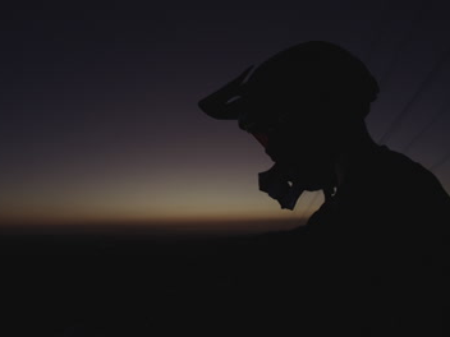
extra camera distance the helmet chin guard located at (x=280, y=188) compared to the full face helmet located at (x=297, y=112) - 114 mm
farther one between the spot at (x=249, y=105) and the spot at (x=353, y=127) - the spot at (x=249, y=105)
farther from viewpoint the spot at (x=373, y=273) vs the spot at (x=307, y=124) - the spot at (x=307, y=124)
